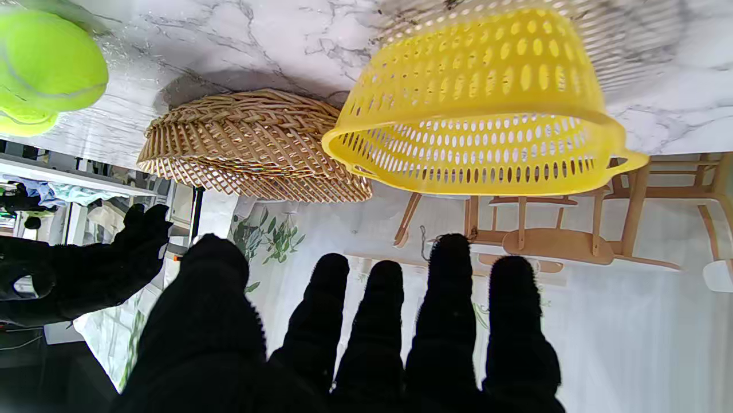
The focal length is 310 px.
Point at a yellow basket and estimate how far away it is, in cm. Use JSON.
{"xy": [449, 139], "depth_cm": 28.2}
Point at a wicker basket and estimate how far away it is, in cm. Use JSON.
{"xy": [232, 144], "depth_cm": 26.2}
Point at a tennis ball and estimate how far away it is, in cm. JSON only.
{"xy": [54, 75], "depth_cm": 20.1}
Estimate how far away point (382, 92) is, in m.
0.167
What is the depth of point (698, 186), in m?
0.513
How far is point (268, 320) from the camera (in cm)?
93.1
